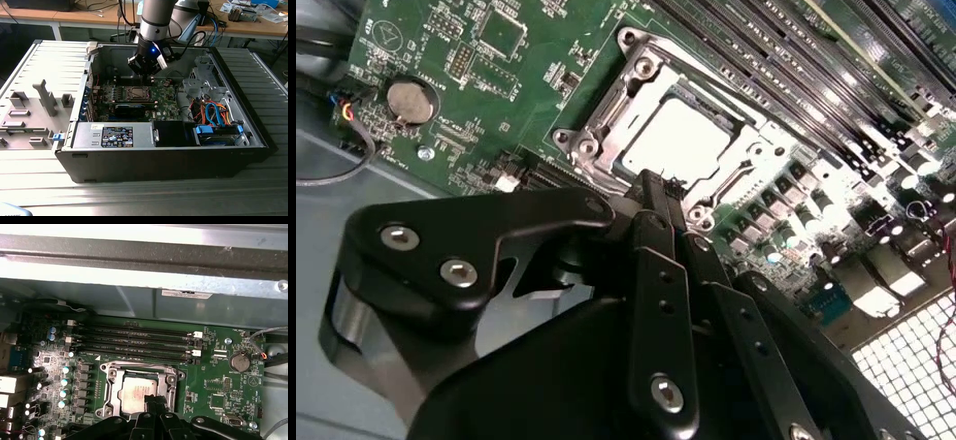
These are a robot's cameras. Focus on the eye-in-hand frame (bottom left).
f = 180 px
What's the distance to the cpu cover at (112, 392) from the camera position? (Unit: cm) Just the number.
21.0
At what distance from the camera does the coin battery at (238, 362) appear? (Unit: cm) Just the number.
20.4
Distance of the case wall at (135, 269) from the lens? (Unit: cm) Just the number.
7.2
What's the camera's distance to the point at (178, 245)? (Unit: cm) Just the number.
6.9
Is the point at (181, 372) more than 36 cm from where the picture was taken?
no
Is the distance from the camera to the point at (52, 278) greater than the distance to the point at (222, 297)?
no
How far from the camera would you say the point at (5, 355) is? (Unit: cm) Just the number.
20.7
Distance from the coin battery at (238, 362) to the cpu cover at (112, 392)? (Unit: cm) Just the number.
15.1
